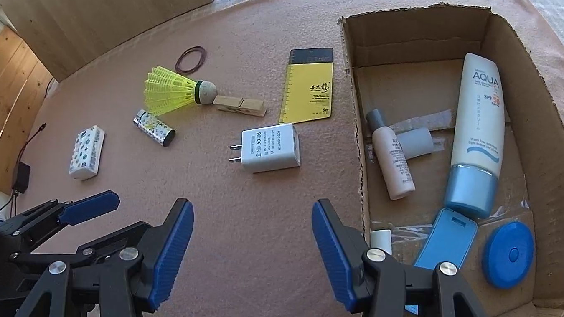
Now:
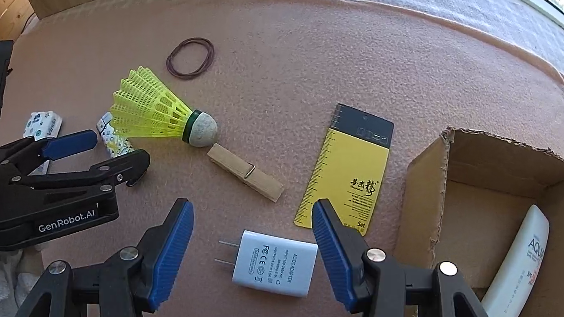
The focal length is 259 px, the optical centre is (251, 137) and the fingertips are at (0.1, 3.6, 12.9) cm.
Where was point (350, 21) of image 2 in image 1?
[291, 2]
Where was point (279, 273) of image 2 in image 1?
[271, 146]
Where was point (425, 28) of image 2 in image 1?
out of view
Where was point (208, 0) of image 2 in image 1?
[193, 23]
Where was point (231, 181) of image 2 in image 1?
[233, 116]
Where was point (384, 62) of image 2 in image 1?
[319, 17]
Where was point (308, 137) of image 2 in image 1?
[276, 74]
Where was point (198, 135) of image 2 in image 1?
[204, 92]
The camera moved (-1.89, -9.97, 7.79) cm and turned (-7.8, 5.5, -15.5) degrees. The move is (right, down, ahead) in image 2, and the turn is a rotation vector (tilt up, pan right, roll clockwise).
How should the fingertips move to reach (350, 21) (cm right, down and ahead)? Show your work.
Same point in image 1: (291, 2)
Lens distortion: too large to triangulate
Depth ≈ 23.3 cm
Right of the camera ≈ 10.2 cm
Down from the camera ≈ -12.0 cm
From the fingertips = (right, down, depth) − fingertips = (10.2, -12.0, 23.3) − (0.1, 3.6, 12.9) = (10.1, -15.6, 10.4) cm
Would the fingertips close on that exact spot? no
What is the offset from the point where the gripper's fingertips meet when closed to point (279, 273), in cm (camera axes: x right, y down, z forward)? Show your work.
Same point in image 1: (271, 146)
Lens distortion: too large to triangulate
Depth ≈ 13.6 cm
Right of the camera ≈ 1.6 cm
Down from the camera ≈ 8.0 cm
From the fingertips = (right, down, depth) − fingertips = (1.6, 8.0, 13.6) − (0.1, 3.6, 12.9) = (1.5, 4.4, 0.7) cm
Would the fingertips close on that exact spot? no
